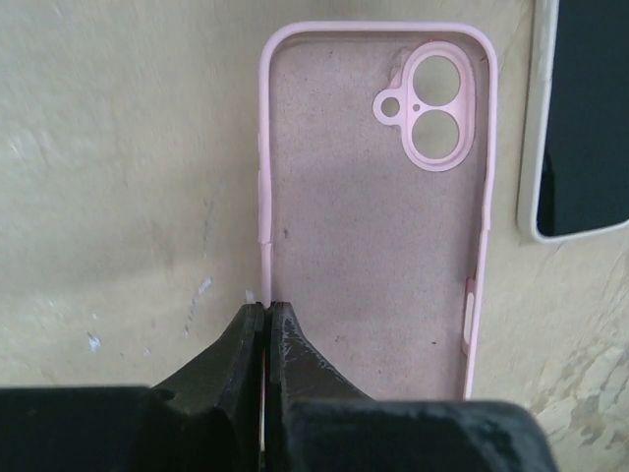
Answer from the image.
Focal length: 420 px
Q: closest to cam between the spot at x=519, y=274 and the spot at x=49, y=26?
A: the spot at x=49, y=26
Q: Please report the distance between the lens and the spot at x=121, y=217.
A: about 0.168 m
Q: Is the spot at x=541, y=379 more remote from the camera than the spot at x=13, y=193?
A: yep
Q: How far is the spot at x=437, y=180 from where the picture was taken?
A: about 0.149 m
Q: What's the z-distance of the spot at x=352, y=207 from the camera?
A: about 0.147 m
